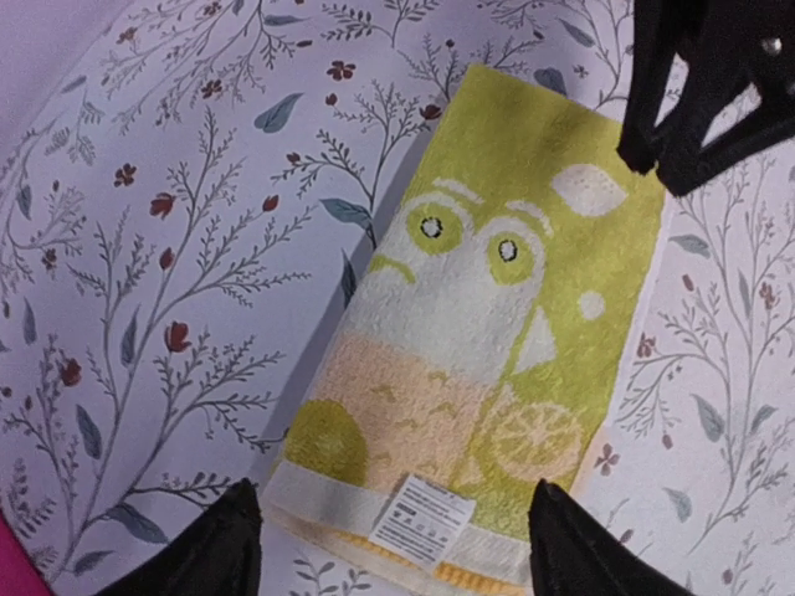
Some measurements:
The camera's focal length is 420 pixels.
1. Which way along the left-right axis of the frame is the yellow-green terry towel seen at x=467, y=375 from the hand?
Right.
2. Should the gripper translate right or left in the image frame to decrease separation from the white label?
Right.
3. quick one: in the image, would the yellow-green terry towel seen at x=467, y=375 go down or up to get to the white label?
Down.
